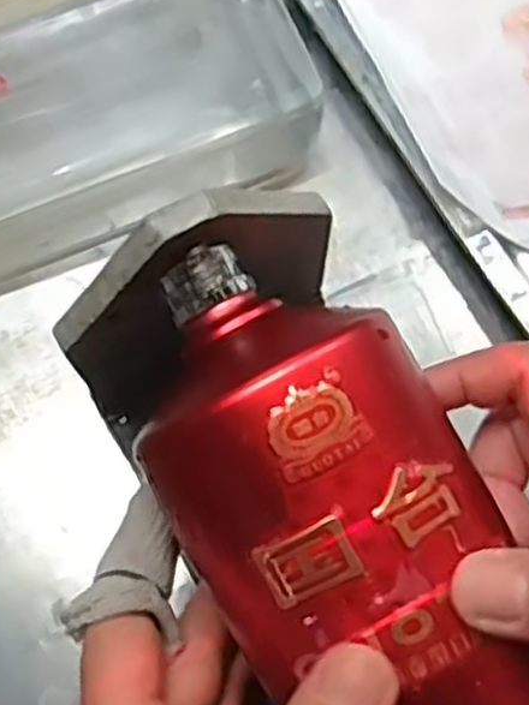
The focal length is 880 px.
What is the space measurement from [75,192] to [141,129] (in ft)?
0.12

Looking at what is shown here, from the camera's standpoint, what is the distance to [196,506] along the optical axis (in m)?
0.23

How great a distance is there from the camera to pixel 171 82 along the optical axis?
13.93 inches

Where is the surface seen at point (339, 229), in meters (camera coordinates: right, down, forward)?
(0.032, -0.053, 0.382)

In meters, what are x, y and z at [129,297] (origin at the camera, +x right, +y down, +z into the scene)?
(-0.041, -0.017, 0.261)

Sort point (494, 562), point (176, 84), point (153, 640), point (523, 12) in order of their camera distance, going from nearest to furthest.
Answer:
1. point (494, 562)
2. point (153, 640)
3. point (176, 84)
4. point (523, 12)

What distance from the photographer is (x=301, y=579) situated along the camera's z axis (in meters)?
0.21

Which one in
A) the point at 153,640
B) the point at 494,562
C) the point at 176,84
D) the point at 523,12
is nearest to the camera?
the point at 494,562

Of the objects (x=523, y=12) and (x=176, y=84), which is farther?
(x=523, y=12)

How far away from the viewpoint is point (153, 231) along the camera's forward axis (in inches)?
9.50

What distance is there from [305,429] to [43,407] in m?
0.18

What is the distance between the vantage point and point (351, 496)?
0.697 feet

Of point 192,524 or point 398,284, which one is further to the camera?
point 398,284

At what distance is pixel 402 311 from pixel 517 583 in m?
0.17

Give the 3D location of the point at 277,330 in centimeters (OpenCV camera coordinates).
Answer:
(0.3, -0.6, 25.3)

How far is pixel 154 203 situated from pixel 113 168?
24 millimetres

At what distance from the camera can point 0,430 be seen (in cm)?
36.1

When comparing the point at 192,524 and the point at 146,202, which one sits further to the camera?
the point at 146,202

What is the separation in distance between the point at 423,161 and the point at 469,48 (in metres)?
0.07

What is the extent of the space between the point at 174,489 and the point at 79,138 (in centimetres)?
17.2

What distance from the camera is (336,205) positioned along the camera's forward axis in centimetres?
38.5

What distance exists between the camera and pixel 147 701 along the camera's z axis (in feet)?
0.74

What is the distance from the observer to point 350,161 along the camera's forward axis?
38.8 centimetres
